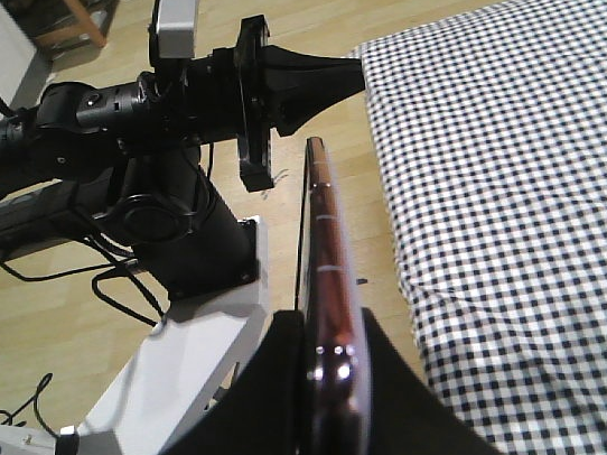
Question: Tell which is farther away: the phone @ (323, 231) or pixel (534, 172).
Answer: Pixel (534, 172).

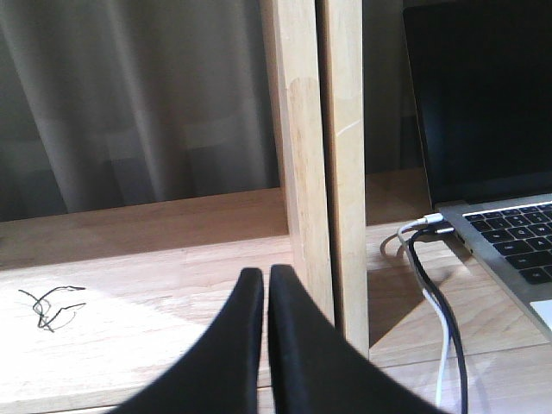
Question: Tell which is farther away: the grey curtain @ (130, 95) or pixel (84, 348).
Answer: The grey curtain @ (130, 95).

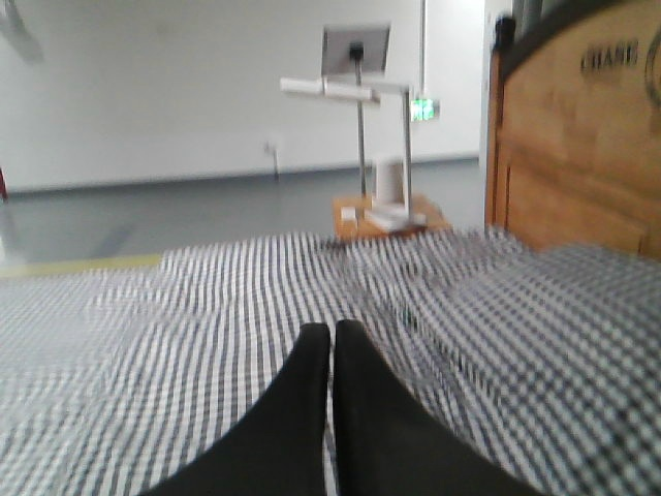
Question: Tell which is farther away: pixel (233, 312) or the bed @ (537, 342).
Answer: Pixel (233, 312).

